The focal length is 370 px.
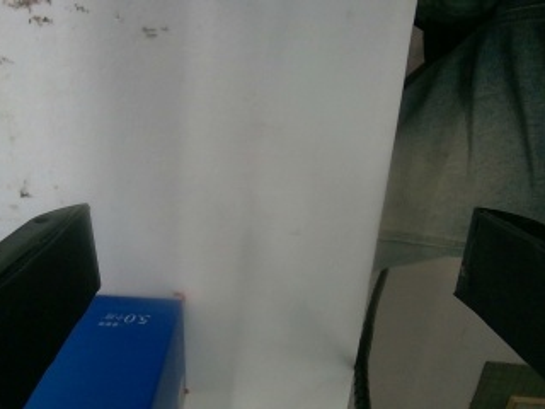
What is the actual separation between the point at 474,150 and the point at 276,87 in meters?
0.233

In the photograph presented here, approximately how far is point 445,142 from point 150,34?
0.968 ft

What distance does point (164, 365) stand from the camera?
22.3cm

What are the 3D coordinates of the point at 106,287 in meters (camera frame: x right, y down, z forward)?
(-0.129, 0.064, 0.276)

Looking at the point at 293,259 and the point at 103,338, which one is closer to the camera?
the point at 103,338

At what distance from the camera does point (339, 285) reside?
288mm

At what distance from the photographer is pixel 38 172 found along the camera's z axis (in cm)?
24.5

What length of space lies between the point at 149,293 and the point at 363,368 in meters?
0.187

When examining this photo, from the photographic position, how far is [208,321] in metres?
0.291

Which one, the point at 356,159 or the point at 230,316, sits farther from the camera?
the point at 230,316

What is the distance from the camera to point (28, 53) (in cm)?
22.1

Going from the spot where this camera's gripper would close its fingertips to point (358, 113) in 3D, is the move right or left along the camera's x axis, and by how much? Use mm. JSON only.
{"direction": "right", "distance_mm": 56}

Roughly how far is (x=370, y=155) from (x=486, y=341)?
3.592ft

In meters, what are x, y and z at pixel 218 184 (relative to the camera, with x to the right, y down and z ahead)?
(-0.038, -0.014, 0.257)

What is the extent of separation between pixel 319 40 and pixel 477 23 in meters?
0.248

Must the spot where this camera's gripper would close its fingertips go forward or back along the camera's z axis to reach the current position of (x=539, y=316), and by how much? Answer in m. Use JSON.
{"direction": "back", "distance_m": 0.037}

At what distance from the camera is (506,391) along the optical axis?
1.166 m

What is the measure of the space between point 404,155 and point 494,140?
8.0cm

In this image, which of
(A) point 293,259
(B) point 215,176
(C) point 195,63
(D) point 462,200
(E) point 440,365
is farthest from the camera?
(E) point 440,365

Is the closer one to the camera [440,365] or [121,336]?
[121,336]

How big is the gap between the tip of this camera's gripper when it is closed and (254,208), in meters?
0.151

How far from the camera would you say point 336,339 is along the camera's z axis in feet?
0.996

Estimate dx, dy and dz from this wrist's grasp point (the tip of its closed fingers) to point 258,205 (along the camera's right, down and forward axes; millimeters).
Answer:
(-10, -7, 149)

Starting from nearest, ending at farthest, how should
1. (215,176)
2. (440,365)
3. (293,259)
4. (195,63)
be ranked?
(195,63) → (215,176) → (293,259) → (440,365)

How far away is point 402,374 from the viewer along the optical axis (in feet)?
3.677

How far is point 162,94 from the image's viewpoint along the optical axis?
0.771 ft

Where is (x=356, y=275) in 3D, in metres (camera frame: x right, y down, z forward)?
(0.063, 0.053, 0.286)
